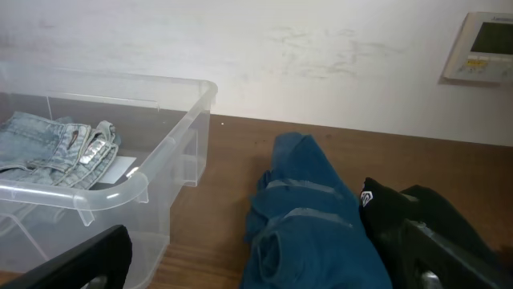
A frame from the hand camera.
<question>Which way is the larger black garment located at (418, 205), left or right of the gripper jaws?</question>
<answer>right</answer>
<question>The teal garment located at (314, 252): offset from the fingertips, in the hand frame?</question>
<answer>1.8 inches to the right, 3.5 inches down and 3.0 inches forward</answer>
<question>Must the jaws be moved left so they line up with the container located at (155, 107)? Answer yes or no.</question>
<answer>yes</answer>
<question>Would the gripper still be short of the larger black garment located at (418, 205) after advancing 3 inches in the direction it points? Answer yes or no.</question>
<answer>yes</answer>
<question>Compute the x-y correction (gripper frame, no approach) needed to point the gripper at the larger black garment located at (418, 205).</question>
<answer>7.6 inches to the right and 4.8 inches down</answer>
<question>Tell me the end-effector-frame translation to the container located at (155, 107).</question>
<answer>6.4 inches to the left, 2.0 inches down and 13.2 inches forward</answer>
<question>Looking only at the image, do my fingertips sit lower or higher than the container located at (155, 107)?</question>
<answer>lower</answer>
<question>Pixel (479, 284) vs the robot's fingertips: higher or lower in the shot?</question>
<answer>lower</answer>
